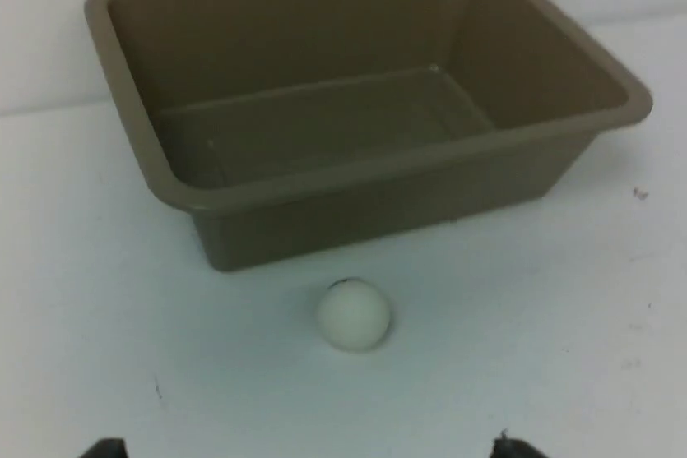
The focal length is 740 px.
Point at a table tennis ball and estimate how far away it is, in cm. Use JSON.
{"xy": [352, 307], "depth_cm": 40.3}
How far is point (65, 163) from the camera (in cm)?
49.1
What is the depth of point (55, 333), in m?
0.40
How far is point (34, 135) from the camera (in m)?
0.51
